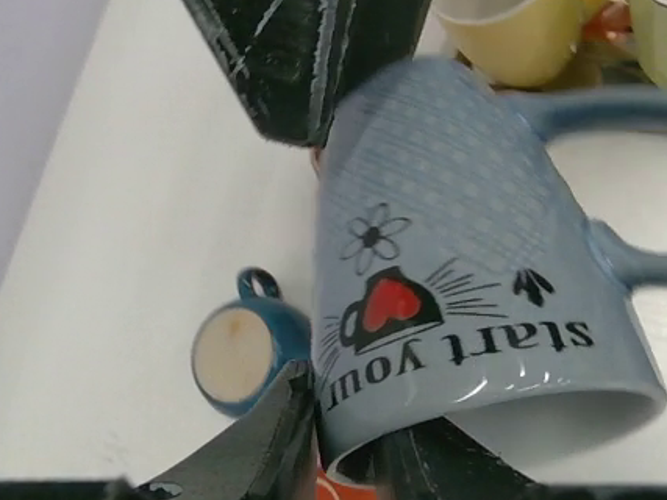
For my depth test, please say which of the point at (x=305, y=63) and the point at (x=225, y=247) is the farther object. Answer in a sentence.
Between the point at (x=305, y=63) and the point at (x=225, y=247), the greater distance from the camera belongs to the point at (x=225, y=247).
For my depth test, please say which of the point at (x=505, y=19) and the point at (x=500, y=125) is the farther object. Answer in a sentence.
Between the point at (x=505, y=19) and the point at (x=500, y=125), the greater distance from the camera belongs to the point at (x=505, y=19).
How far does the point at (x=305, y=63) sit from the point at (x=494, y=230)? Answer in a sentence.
The direct distance between the point at (x=494, y=230) and the point at (x=305, y=63) works out to 5 centimetres.
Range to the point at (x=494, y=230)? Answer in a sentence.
In this image, the depth of the point at (x=494, y=230) is roughly 11 centimetres.
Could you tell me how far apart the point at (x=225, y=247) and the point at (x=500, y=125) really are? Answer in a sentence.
Going straight from the point at (x=225, y=247) to the point at (x=500, y=125) covers 40 centimetres.
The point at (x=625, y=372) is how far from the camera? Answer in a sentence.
Relative to the camera, the point at (x=625, y=372) sits at a depth of 10 centimetres.
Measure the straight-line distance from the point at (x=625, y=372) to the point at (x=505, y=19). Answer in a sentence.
A string stretched from the point at (x=625, y=372) to the point at (x=505, y=19) would measure 27 centimetres.
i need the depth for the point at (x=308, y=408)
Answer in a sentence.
The distance between the lens and the point at (x=308, y=408) is 11 centimetres.
